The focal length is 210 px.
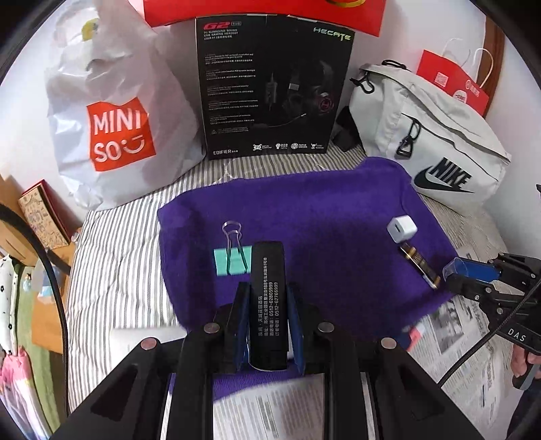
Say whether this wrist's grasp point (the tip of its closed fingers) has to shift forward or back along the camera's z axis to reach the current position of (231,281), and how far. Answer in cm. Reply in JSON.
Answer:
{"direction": "forward", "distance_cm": 7.3}

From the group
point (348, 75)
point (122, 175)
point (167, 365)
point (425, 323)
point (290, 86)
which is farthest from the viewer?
point (348, 75)

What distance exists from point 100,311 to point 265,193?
0.826 ft

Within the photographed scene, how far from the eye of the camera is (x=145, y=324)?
176 millimetres

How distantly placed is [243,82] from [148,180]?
0.601 feet

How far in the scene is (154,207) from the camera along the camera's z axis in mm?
262

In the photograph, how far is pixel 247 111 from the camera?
25.9 centimetres

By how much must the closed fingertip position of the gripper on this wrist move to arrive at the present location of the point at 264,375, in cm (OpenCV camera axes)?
(-0.3, 9.0, 2.4)

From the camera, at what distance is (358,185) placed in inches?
10.79

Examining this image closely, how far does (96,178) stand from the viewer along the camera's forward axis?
194 millimetres

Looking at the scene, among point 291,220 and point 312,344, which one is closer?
point 312,344

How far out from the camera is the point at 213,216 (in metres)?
0.235

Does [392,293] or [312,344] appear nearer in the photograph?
[312,344]

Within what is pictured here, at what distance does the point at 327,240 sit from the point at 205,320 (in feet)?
0.524

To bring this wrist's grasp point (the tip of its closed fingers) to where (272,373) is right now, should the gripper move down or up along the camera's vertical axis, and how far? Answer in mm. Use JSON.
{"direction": "down", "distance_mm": 88}

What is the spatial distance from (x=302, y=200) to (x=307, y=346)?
0.212m

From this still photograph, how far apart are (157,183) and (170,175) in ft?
0.077

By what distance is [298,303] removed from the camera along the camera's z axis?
0.097m

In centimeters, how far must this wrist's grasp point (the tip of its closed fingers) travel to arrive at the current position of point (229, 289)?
8.0

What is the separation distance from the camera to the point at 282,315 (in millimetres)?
110

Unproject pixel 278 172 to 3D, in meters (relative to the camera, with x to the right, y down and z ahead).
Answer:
(0.017, -0.096, 0.311)

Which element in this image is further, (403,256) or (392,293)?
(403,256)

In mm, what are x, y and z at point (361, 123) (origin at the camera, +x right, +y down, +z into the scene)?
(173, -204, 312)

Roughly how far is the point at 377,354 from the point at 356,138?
40.1cm

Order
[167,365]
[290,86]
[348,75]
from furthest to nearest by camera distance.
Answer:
1. [348,75]
2. [290,86]
3. [167,365]

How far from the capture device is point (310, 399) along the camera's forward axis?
145mm

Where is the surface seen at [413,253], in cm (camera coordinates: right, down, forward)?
(18.8, 2.4, 22.0)
